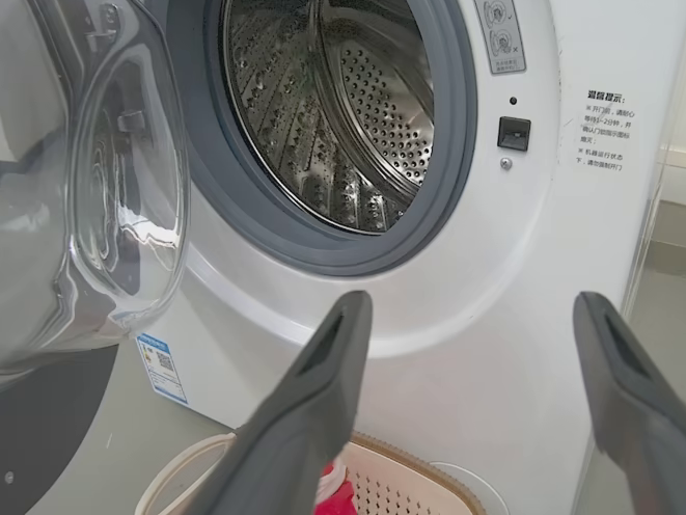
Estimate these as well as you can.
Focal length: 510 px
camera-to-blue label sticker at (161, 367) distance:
30 in
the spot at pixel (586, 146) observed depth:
12 in
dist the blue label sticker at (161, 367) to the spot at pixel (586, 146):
25 in
